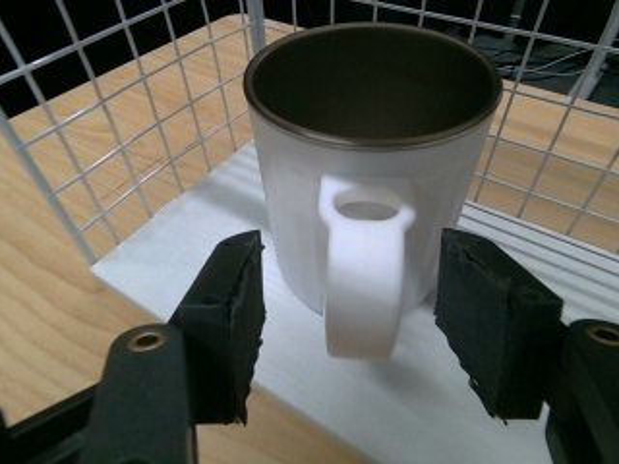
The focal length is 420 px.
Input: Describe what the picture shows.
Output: A robot gripper's black fingers are positioned on either side of a white mug's handle, with the mug on a white surface over a wooden table and wire grid panels behind it.
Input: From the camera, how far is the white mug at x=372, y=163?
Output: 0.120 m
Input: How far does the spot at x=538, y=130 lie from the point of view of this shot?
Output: 0.322 m
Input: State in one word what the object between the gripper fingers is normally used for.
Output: Drinking
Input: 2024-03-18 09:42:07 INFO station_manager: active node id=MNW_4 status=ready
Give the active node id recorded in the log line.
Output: MNW_4
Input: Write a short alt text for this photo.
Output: A white mug with a dark interior stands between two black gripper fingers beside a wire grid.
